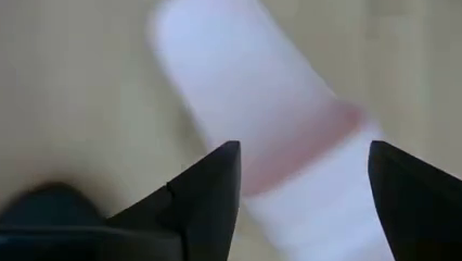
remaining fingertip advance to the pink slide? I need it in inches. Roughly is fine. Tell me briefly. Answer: Looks like 6 inches.
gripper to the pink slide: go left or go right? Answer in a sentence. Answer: I'd say left.
